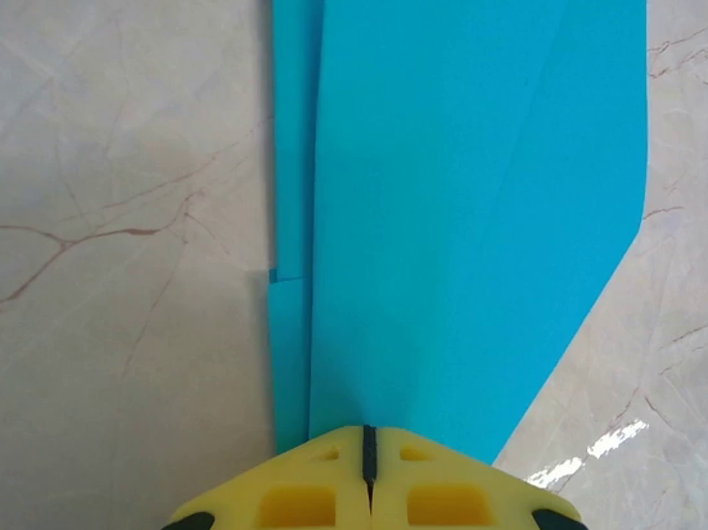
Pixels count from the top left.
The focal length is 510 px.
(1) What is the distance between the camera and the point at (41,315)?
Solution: 7.0 cm
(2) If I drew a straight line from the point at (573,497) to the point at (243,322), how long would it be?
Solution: 10.0 cm
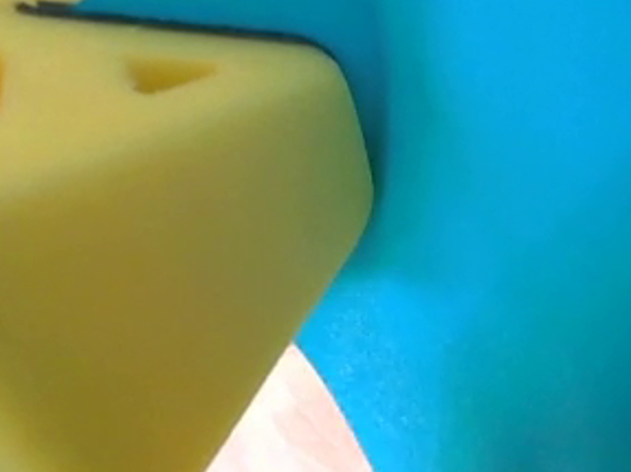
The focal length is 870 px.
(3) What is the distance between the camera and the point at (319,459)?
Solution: 9.9 cm
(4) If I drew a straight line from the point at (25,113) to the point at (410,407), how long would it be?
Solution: 4.3 cm
